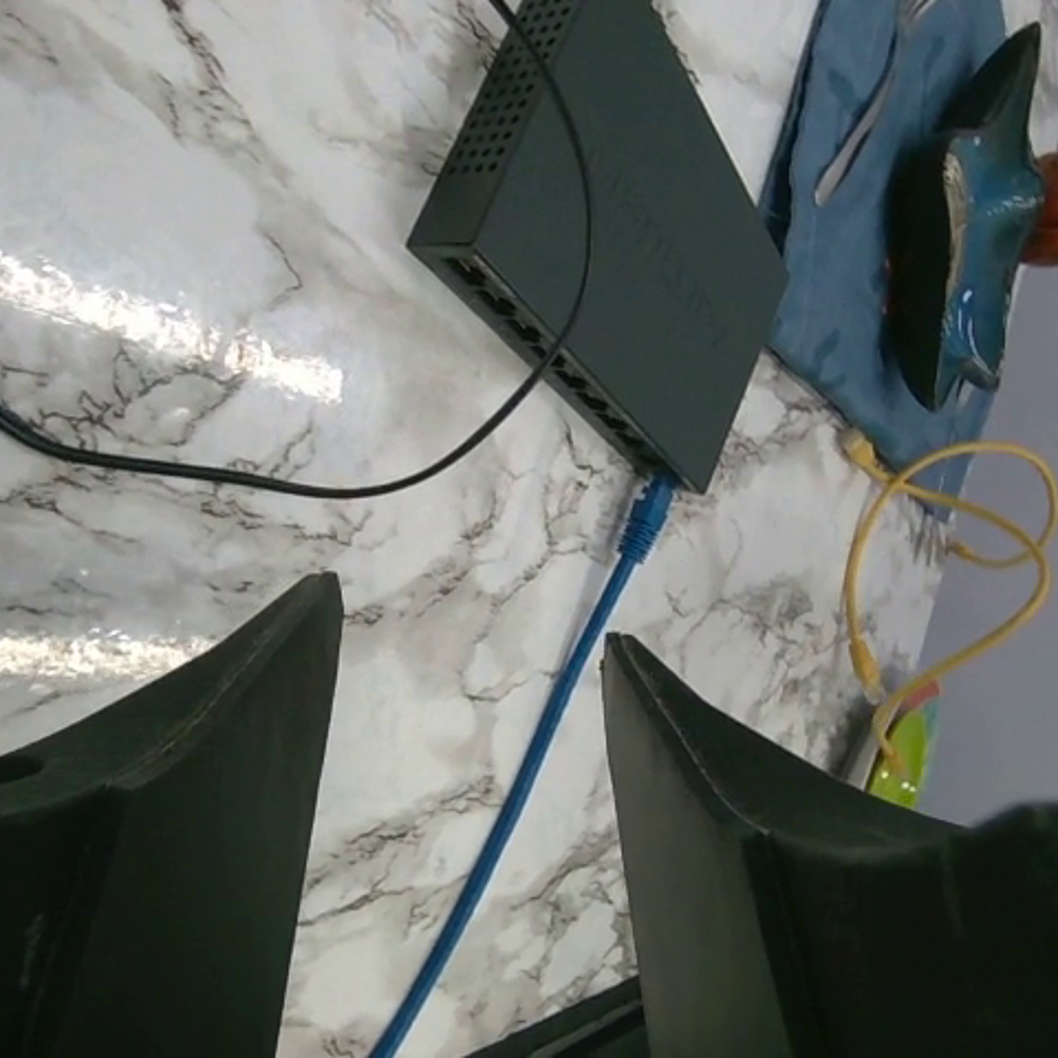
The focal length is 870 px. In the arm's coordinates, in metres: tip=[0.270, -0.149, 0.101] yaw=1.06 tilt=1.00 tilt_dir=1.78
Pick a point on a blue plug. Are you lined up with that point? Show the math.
Blue plug: at (642, 514)
Spot straight below the gripper: (200, 553)
Gap right in the image ≈ 0.171 m
Gap up in the image ≈ -0.022 m (as if seen from straight overhead; perspective puts the point's pixel above the landing spot)
Image right, in the arm's axes = (cos(yaw), sin(yaw)) = (cos(1.06), sin(1.06)) = (0.489, 0.872)
Image up, in the arm's axes = (-sin(yaw), cos(yaw)) = (-0.872, 0.489)
Move = gap right × image right + gap up × image up = 0.171 × (0.489, 0.872) + (-0.022) × (-0.872, 0.489) = (0.103, 0.138) m
Target = tip + move = (0.270, -0.149) + (0.103, 0.138) = (0.373, -0.011) m
Distance to move = √(0.103² + 0.138²) = 0.172 m
Lined up (within 0.02 m)? 0.172 ≥ 0.02, so no
